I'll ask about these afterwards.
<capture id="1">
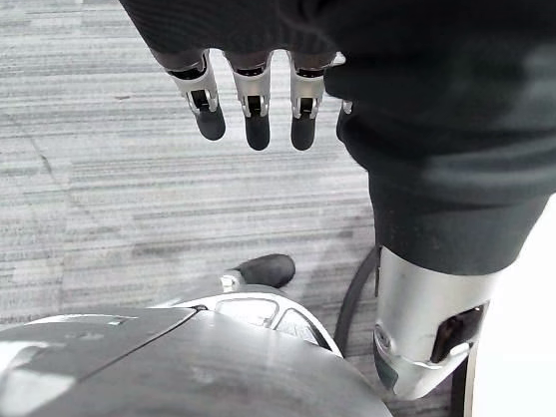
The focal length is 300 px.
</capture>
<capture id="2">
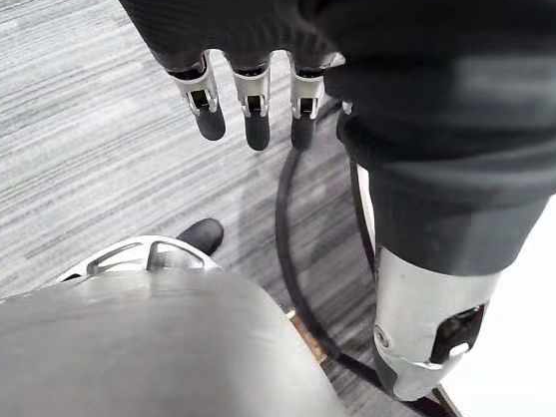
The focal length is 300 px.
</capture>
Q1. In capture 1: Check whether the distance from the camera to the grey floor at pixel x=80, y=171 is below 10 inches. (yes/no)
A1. No.

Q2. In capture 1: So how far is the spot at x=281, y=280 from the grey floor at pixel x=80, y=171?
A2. Measured in 3D, the distance from the spot at x=281, y=280 to the grey floor at pixel x=80, y=171 is 17.2 inches.

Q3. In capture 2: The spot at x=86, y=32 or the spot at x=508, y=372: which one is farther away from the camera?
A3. Ranking the spot at x=86, y=32 and the spot at x=508, y=372 by depth, the farther comes out as the spot at x=86, y=32.

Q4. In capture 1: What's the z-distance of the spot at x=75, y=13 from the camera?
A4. The estimated depth of the spot at x=75, y=13 from the camera is 26.8 inches.

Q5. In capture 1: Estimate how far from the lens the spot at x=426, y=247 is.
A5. The camera is separated from the spot at x=426, y=247 by 2.8 inches.

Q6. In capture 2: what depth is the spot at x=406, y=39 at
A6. By my estimate, the spot at x=406, y=39 is 1.9 inches from the camera.

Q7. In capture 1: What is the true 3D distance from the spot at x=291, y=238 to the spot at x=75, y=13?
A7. The segment joining the spot at x=291, y=238 and the spot at x=75, y=13 has a length of 26.6 inches.

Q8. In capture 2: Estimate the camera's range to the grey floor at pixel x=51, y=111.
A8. The grey floor at pixel x=51, y=111 sits 22.7 inches from the camera.

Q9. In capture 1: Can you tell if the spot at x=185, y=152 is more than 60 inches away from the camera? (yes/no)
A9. No.

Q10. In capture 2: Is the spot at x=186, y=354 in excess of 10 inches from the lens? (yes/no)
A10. No.

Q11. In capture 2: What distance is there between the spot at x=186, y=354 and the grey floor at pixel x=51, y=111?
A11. The spot at x=186, y=354 and the grey floor at pixel x=51, y=111 sit about 24.9 inches from each other.

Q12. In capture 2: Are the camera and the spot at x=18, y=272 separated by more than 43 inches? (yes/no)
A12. No.

